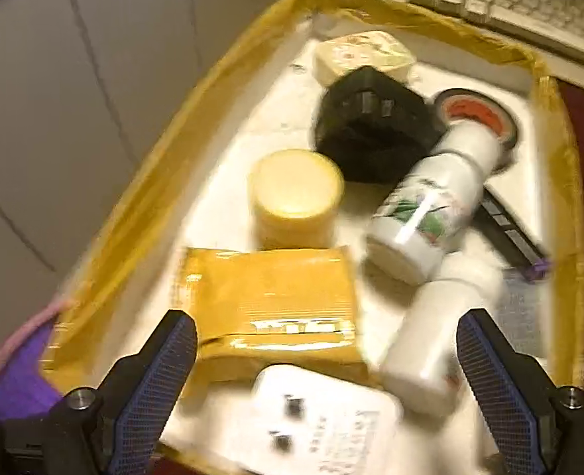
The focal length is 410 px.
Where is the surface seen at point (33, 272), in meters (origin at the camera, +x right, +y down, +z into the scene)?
(-0.590, 0.089, 0.798)

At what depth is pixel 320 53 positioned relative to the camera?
0.760 feet

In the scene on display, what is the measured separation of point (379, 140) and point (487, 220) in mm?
65

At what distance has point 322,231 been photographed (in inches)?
6.62

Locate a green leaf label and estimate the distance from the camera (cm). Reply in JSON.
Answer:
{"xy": [432, 202], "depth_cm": 15.7}

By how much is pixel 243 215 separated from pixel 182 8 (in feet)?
3.280

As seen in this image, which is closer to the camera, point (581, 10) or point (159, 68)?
point (581, 10)

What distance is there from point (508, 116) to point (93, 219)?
971 millimetres

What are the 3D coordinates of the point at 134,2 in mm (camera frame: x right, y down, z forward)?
(-375, -528, 781)

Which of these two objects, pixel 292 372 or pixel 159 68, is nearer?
pixel 292 372

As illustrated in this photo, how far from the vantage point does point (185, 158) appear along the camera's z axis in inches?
7.37

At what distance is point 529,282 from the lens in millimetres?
164

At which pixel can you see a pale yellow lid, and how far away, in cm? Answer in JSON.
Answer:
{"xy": [296, 202], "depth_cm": 16.2}

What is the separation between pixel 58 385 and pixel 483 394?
5.46 inches

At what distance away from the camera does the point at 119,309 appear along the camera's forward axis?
0.156 metres

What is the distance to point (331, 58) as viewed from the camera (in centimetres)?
22.8

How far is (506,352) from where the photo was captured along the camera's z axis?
0.085 metres

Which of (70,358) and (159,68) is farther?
(159,68)

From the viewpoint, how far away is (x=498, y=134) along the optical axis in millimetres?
209

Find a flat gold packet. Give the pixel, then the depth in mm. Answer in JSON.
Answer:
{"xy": [273, 301], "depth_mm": 148}

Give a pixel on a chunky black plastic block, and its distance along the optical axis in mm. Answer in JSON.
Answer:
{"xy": [372, 129], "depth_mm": 172}
